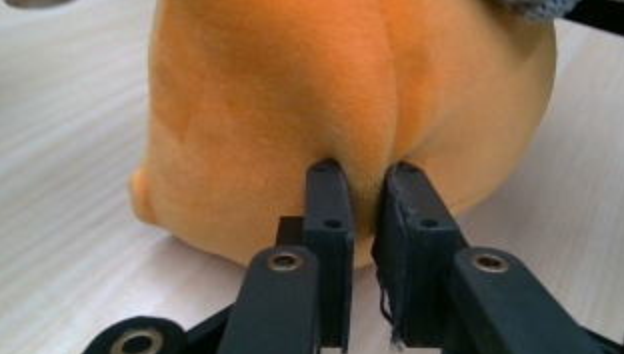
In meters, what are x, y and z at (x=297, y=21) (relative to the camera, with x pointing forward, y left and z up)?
(0.098, 0.003, 0.035)

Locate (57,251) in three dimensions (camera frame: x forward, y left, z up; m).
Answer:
(0.158, 0.091, -0.027)

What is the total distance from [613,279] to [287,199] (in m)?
0.135

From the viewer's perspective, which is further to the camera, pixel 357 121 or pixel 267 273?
pixel 357 121

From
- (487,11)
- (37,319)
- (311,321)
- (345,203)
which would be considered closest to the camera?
(311,321)

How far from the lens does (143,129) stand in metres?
0.210

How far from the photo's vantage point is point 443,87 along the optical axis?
0.112 metres

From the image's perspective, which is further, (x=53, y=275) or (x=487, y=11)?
(x=53, y=275)

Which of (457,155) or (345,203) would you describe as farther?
(457,155)

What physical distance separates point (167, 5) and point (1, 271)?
4.38 inches

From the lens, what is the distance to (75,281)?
0.149m

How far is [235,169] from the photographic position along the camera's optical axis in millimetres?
110

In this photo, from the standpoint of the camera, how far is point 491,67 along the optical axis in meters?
0.119

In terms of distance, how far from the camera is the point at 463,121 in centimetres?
11.4

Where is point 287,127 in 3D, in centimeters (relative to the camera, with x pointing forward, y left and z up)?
(9.6, 0.5, 1.1)

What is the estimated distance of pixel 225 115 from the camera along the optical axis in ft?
0.380

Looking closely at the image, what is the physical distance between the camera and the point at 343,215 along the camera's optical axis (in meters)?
0.080

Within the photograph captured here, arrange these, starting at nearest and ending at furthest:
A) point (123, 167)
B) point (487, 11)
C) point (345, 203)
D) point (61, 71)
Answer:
point (345, 203)
point (487, 11)
point (123, 167)
point (61, 71)

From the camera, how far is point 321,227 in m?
0.076

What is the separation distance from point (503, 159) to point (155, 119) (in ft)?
0.360

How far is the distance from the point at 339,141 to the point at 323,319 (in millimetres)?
37

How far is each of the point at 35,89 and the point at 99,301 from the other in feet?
0.473

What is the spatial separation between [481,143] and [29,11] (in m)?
0.316
